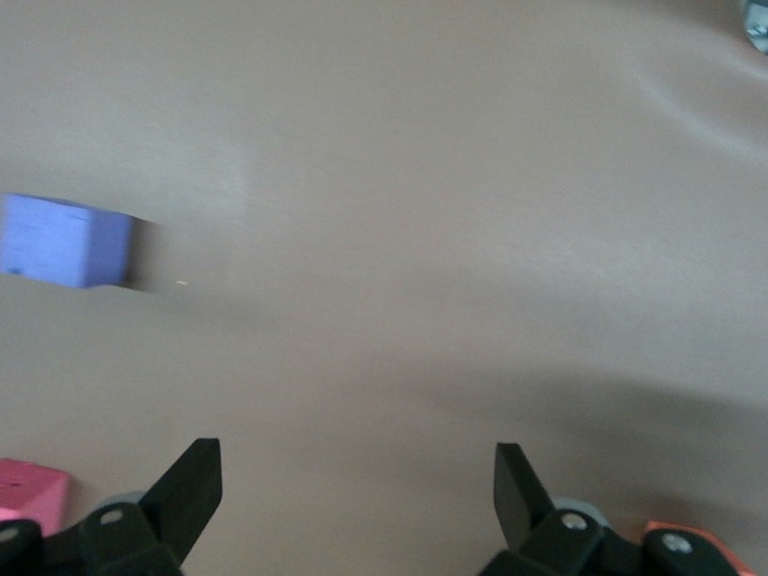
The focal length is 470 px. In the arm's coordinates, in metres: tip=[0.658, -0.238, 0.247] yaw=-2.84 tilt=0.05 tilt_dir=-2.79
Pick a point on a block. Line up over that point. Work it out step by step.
Block: at (63, 243)
Where the gripper would land: (363, 340)
Gap right in the image ≈ -0.217 m
Gap up in the image ≈ 0.088 m
Image right, in the arm's axes = (cos(yaw), sin(yaw)) = (cos(-2.84), sin(-2.84)) = (-0.955, -0.297)
Image up, in the arm's axes = (-sin(yaw), cos(yaw)) = (0.297, -0.955)
Move = gap right · image right + gap up · image up = -0.217 · (-0.955, -0.297) + 0.088 · (0.297, -0.955) = (0.233, -0.020) m
Target = tip + move = (0.658, -0.238) + (0.233, -0.020) = (0.891, -0.258) m
Length of the move = √(0.233² + (-0.020)²) = 0.234 m
Lined up to begin with (within 0.02 m)? 0.234 ≥ 0.02, so no
